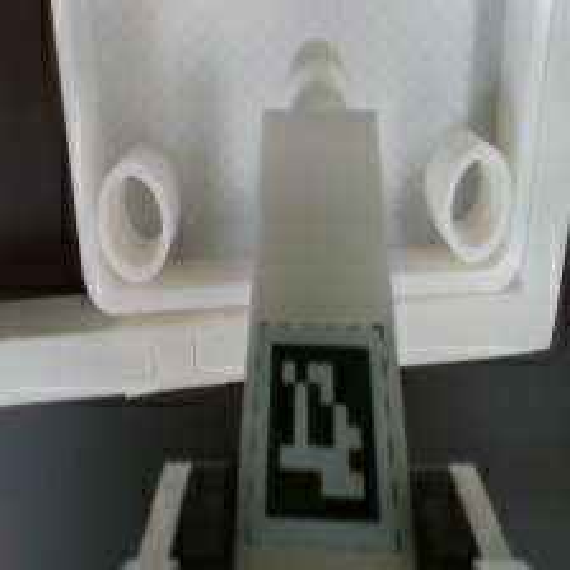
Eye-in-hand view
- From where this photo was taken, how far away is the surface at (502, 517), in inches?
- 10.7 in
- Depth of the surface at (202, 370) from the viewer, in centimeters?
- 20.5 cm
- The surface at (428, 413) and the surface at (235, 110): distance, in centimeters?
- 15.6 cm
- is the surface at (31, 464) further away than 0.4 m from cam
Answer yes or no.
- no
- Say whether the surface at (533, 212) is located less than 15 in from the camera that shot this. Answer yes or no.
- yes
